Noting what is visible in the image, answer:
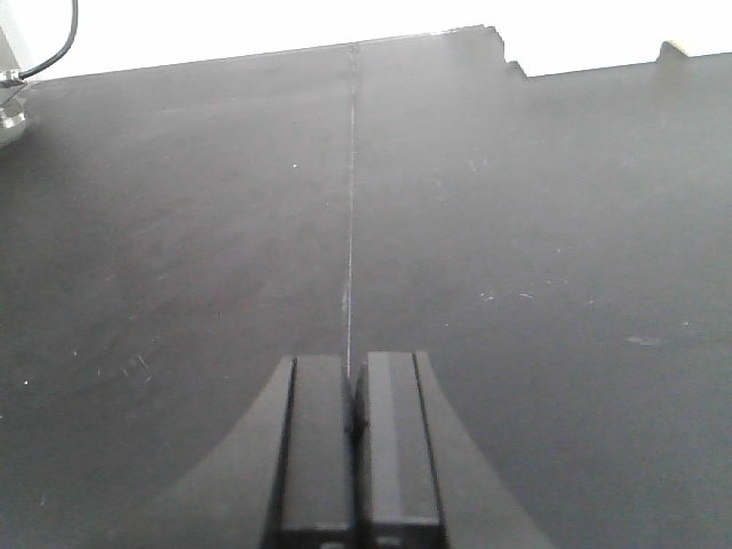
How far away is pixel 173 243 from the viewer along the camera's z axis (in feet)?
1.360

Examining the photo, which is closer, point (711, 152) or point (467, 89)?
point (711, 152)

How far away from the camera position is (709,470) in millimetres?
228

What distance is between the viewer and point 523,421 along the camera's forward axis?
0.840 feet

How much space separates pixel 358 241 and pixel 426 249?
4.8 centimetres

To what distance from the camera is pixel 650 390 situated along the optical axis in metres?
0.261

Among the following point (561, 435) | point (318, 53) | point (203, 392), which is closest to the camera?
point (561, 435)

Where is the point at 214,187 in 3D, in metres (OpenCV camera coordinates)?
(-0.120, -0.054, 0.477)

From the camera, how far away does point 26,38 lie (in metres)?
0.742

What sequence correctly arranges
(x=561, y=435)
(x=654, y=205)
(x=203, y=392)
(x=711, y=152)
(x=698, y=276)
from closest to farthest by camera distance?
(x=561, y=435) < (x=203, y=392) < (x=698, y=276) < (x=654, y=205) < (x=711, y=152)

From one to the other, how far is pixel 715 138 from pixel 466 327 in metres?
0.275

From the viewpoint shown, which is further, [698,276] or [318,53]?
[318,53]

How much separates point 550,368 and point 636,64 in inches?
16.30

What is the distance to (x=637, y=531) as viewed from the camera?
0.212 meters

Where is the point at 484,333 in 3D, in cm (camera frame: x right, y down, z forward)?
(6.9, 4.5, 30.2)

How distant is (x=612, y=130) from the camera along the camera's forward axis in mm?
461

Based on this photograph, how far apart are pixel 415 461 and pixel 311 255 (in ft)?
0.988

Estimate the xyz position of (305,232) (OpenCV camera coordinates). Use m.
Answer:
(-0.036, -0.013, 0.404)

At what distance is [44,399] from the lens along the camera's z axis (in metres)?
0.303

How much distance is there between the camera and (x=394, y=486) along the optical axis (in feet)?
0.251

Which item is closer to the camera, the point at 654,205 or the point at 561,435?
the point at 561,435

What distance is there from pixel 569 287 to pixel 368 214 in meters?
0.150

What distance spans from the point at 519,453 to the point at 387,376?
0.559 feet
